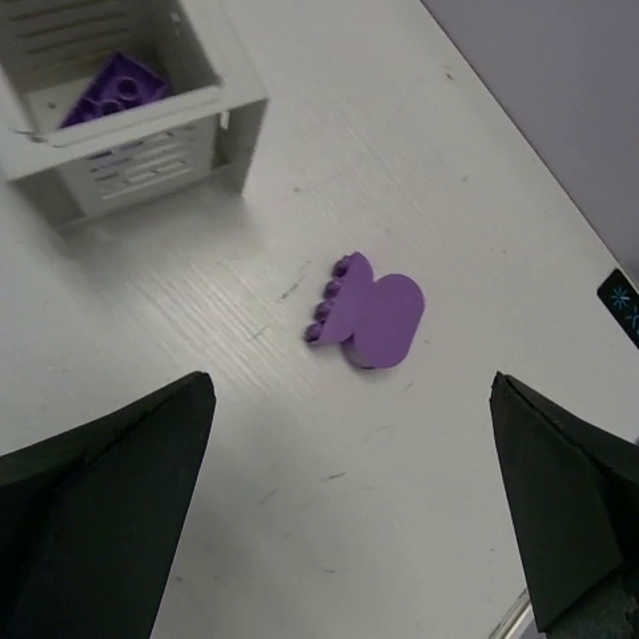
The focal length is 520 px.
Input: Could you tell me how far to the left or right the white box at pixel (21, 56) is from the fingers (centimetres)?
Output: For the white box at pixel (21, 56): 17.1 centimetres left.
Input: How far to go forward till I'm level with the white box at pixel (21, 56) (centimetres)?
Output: 18.5 centimetres along the approach axis.
